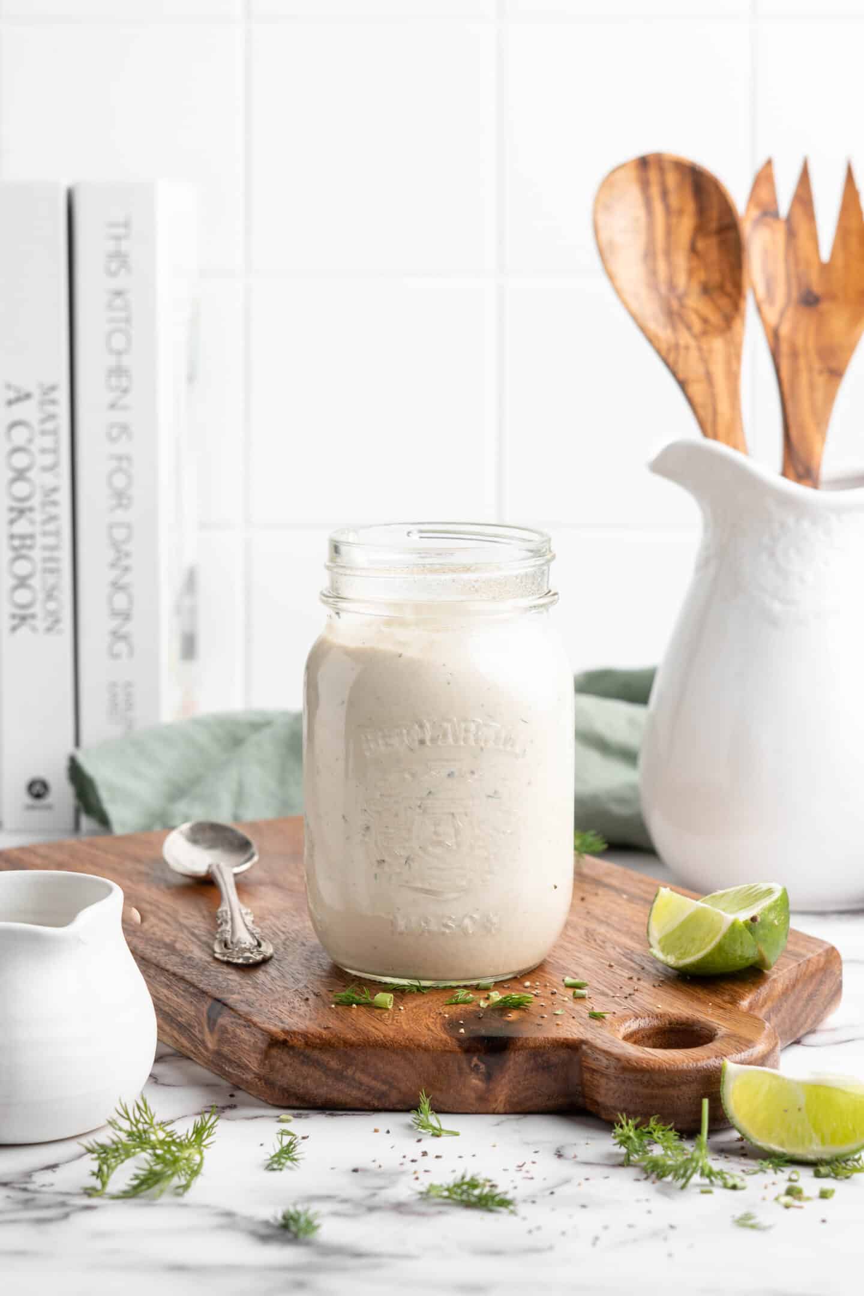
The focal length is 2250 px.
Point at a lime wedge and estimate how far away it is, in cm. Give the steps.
Location: (698, 936)
Endpoints: (648, 915), (755, 960)
Size in the image = √((755 − 648)² + (960 − 915)²) = 116 px
True size ≈ 3.3 cm
Depth = focal length × true size ÷ size in the image = 2250 × 3.3 ÷ 116 = 64.0 cm
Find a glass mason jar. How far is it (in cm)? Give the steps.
Location: (439, 756)
Endpoints: (439, 977), (443, 522)
Size in the image = √((443 − 439)² + (977 − 522)²) = 455 px
True size ≈ 12.5 cm
Depth = focal length × true size ÷ size in the image = 2250 × 12.5 ÷ 455 = 61.8 cm
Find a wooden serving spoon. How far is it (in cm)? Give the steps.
Location: (680, 278)
Endpoints: (641, 158), (737, 449)
Size in the image = √((737 − 641)² + (449 − 158)²) = 306 px
True size ≈ 10.1 cm
Depth = focal length × true size ÷ size in the image = 2250 × 10.1 ÷ 306 = 74.3 cm
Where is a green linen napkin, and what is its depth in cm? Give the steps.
Location: (276, 758)
Endpoints: (74, 779), (639, 743)
Size in the image = √((639 − 74)² + (779 − 743)²) = 566 px
True size ≈ 21.6 cm
Depth = focal length × true size ÷ size in the image = 2250 × 21.6 ÷ 566 = 85.9 cm
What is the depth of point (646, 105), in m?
0.99
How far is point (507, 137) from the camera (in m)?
0.99
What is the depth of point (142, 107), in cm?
98.1
